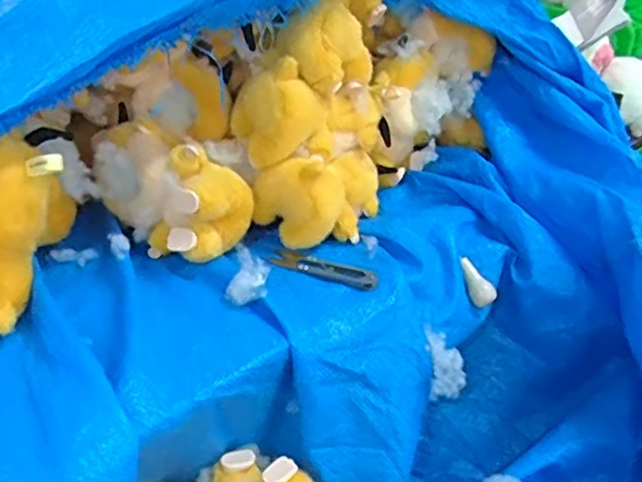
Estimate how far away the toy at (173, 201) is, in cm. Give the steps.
Edges: (99, 190), (252, 191)
Actual span parallel to the image plane: about 13.1 cm
Apparent span = sqrt((252 - 99)^2 + (191 - 190)^2) = 153 px
Focal length: about 630 px
Distance from the camera = focal length * actual span / apparent span = 630 * 13.1 / 153 = 53.9 cm
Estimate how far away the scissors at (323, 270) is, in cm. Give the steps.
Edges: (268, 258), (376, 286)
Actual span parallel to the image plane: about 9.5 cm
Apparent span = sqrt((376 - 268)^2 + (286 - 258)^2) = 112 px
Distance from the camera = focal length * actual span / apparent span = 630 * 9.5 / 112 = 53.4 cm
